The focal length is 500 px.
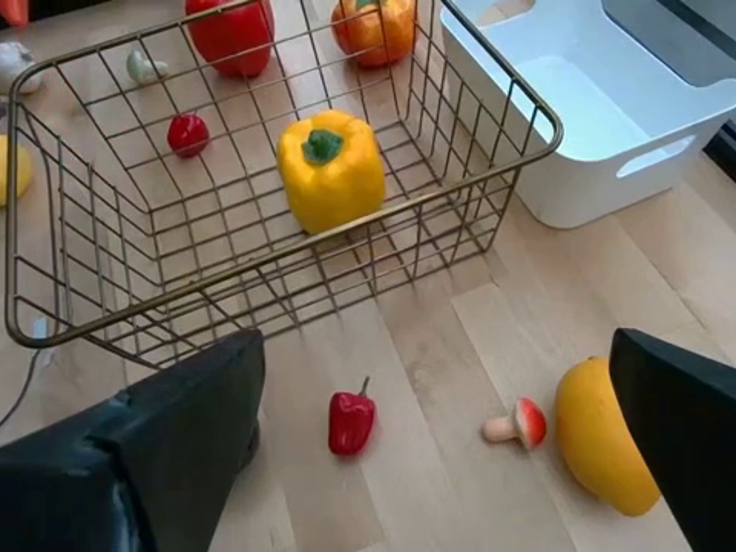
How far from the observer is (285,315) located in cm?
34.0

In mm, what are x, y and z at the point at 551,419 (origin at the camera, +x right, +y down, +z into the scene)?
(110, 86, 296)

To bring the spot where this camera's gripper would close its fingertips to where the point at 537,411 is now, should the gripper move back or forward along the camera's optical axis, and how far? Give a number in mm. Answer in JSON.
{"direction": "forward", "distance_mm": 174}

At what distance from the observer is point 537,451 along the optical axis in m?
0.29

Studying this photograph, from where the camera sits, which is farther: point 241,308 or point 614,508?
point 241,308

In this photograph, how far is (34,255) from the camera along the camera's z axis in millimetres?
412

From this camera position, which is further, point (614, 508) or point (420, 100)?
point (420, 100)

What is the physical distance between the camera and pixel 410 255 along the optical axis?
14.54 inches

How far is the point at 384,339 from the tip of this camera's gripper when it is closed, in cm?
22.9

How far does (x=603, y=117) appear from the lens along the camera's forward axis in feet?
1.36

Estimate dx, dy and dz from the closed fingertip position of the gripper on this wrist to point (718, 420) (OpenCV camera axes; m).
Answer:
(0.039, 0.004, -0.034)

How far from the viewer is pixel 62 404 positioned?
340 mm

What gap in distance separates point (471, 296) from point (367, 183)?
0.346 feet

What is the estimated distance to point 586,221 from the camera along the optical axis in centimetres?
36.0

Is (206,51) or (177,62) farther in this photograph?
(177,62)

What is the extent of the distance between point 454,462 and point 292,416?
104 millimetres

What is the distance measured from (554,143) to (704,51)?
2074 mm

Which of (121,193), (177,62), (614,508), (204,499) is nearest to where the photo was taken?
(204,499)

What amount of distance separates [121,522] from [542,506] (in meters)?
0.26

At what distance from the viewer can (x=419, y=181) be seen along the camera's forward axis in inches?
15.96

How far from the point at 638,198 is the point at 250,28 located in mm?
360

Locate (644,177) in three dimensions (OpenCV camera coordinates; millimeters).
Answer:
(190, -68, 334)

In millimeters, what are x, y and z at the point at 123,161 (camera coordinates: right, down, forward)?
(-219, -103, 458)

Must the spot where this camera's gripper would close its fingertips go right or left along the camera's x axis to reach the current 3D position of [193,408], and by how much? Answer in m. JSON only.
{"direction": "left", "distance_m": 0.042}

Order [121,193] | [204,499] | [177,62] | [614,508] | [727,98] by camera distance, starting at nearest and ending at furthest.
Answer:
[204,499], [614,508], [727,98], [121,193], [177,62]

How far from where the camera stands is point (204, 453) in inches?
3.18

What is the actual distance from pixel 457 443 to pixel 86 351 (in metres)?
0.26
